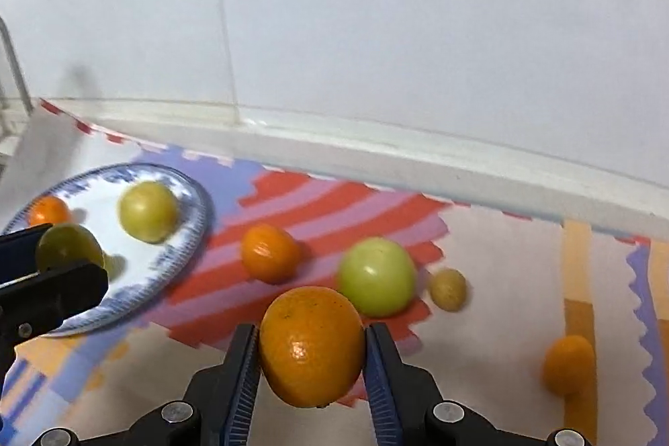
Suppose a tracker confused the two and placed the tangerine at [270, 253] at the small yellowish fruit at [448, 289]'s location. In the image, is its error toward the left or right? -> right
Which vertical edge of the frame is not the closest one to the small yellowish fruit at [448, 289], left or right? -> left
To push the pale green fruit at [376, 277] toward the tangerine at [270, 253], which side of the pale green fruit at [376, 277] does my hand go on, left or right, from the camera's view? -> right
